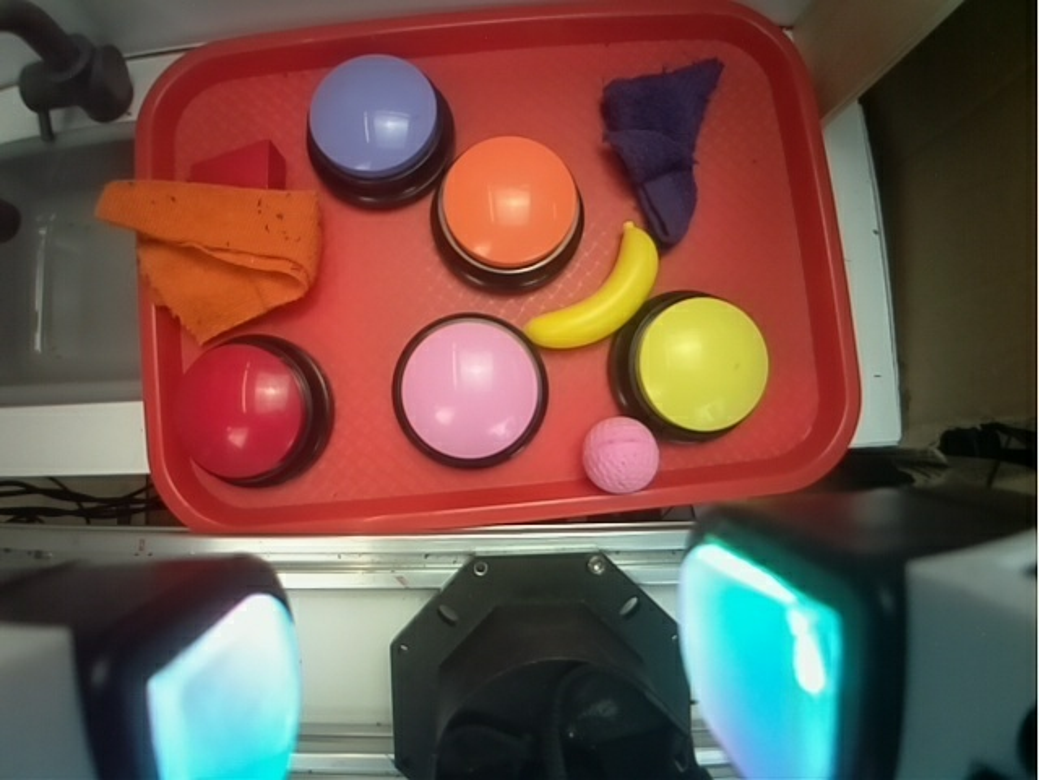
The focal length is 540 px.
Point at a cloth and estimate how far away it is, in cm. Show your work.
Position in the image: (655, 112)
Edges: (605, 135), (693, 153)
Size in pixels = sqrt((693 - 605)**2 + (153 - 135)**2) = 90 px
Actual size ~ 5.2 cm
Distance from the camera = focal length * actual size / size in pixels = 540 * 5.2 / 90 = 31.2 cm
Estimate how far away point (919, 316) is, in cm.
30.6
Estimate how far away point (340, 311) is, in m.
0.311
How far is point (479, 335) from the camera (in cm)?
28.1
